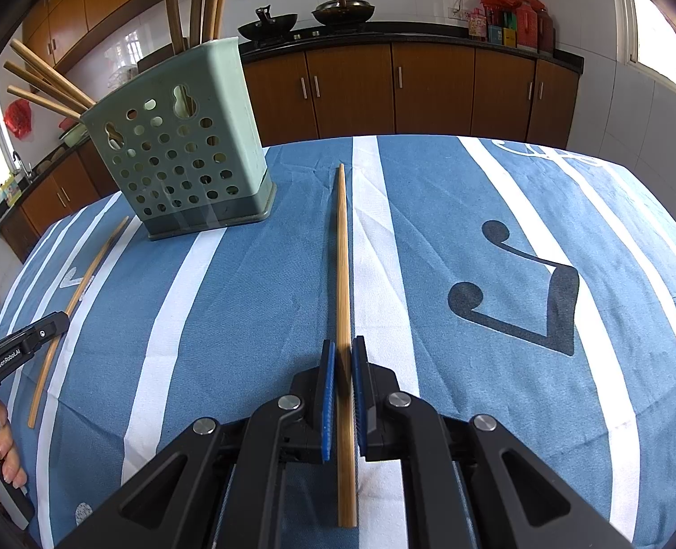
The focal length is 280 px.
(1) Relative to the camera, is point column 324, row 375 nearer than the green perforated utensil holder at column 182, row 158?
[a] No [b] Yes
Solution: [b] Yes
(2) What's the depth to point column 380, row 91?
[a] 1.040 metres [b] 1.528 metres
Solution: [a] 1.040 metres
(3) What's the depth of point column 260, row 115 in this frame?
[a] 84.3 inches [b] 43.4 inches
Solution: [b] 43.4 inches
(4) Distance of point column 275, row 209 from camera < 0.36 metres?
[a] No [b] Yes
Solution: [b] Yes
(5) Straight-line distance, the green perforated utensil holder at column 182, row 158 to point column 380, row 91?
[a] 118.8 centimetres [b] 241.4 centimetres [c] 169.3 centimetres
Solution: [a] 118.8 centimetres
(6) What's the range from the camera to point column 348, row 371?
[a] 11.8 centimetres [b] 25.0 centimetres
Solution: [a] 11.8 centimetres
